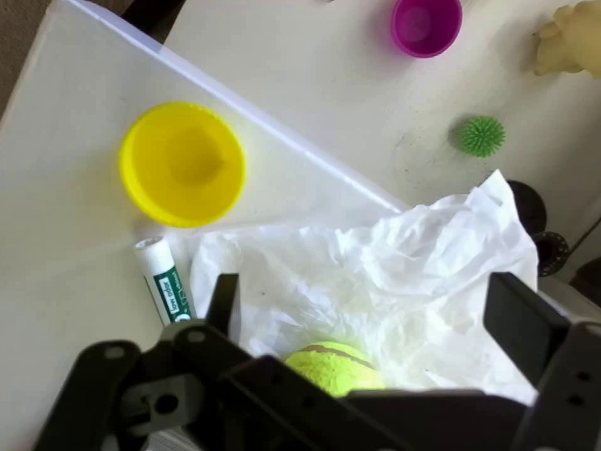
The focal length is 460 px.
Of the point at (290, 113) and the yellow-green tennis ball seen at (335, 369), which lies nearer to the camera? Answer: the yellow-green tennis ball seen at (335, 369)
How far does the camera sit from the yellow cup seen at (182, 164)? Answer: Close to 0.243 m.
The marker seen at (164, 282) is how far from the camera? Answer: Depth: 0.251 m.
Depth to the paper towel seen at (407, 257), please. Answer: Roughly 0.267 m.
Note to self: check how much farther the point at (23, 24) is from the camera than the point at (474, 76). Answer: That's about 0.660 m.
